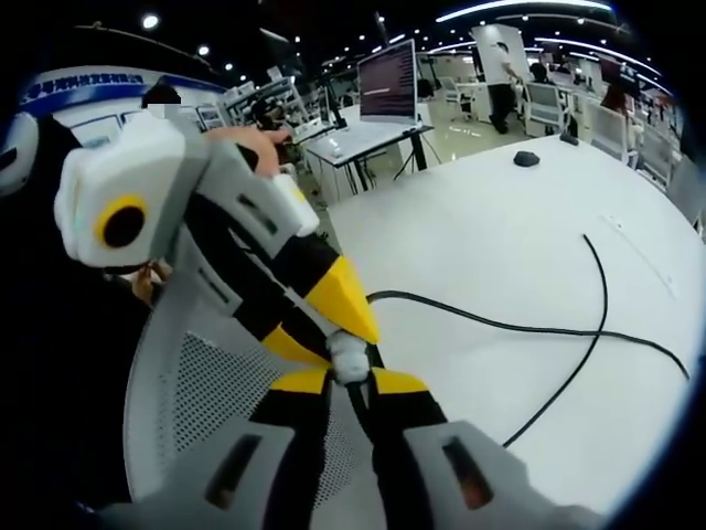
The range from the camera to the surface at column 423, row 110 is 61.1 inches.
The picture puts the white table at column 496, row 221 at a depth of 15.1 inches.
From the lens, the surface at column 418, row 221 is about 18.0 inches away.
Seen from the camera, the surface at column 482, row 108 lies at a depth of 110.1 inches.
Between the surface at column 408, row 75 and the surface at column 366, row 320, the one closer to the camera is the surface at column 366, row 320.
